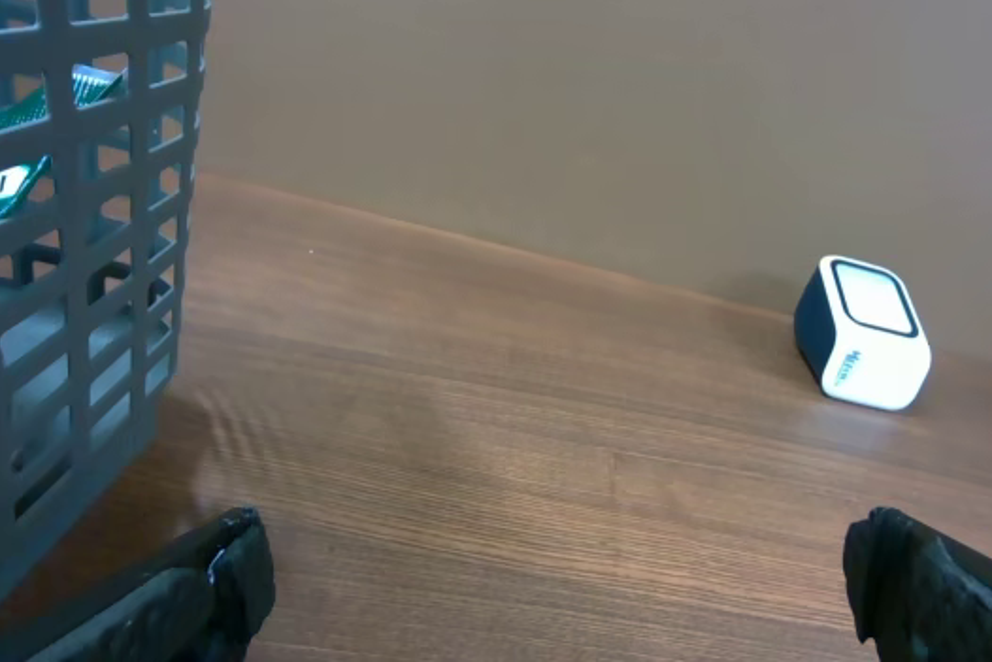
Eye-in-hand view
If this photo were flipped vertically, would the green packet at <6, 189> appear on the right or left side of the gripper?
Left.
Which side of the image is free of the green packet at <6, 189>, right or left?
Right.
